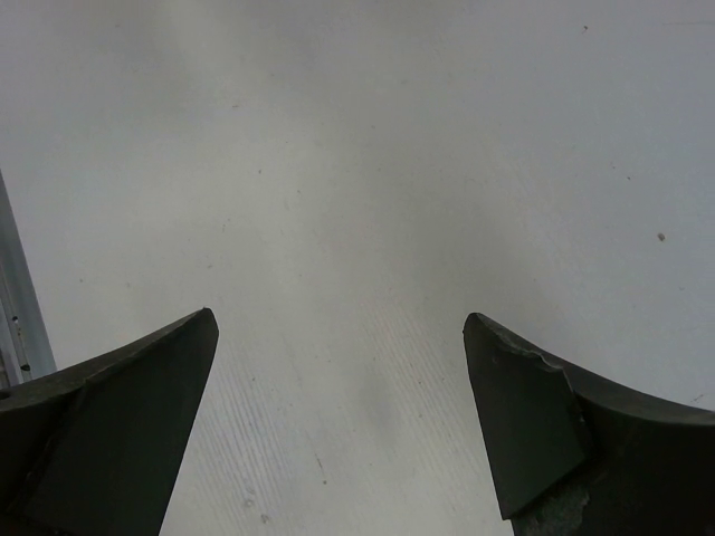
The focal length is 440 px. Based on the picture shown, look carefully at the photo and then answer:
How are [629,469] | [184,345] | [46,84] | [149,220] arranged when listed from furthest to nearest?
[46,84]
[149,220]
[184,345]
[629,469]

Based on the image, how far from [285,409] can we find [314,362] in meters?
0.040

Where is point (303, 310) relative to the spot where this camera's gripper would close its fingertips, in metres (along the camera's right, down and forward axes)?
(-0.036, 0.012, 0.191)

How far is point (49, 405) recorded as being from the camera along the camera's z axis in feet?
0.232

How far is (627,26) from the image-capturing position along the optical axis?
0.405 meters

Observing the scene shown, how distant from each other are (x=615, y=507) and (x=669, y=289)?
35.0cm

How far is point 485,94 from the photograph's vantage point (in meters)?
0.387

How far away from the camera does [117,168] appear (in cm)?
36.8

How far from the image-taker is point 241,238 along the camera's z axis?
35.4 centimetres

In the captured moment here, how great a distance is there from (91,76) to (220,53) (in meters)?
0.117

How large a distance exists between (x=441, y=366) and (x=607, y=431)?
0.270m

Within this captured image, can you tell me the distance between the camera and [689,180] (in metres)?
0.369

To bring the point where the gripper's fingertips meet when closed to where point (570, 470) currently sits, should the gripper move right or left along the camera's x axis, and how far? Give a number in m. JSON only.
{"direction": "right", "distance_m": 0.044}

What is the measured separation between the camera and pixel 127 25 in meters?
0.402

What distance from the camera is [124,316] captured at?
0.338 metres

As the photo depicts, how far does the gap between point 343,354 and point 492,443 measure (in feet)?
0.711

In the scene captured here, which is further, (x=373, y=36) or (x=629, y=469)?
(x=373, y=36)

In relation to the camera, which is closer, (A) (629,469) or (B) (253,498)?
(A) (629,469)

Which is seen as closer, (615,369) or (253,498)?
(253,498)

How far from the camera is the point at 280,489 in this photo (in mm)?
310

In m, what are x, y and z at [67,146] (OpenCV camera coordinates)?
(-0.250, -0.110, 0.372)

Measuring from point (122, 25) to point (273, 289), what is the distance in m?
0.294

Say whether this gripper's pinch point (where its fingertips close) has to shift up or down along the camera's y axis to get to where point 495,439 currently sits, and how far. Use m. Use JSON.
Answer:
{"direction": "down", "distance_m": 0.028}

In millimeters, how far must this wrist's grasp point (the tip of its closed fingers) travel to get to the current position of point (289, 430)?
200

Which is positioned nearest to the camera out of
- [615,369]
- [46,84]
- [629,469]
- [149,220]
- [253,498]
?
[629,469]

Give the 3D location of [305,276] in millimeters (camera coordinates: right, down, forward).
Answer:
(-41, 1, 346)

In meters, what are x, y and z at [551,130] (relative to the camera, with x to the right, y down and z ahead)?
(0.169, -0.126, 0.379)
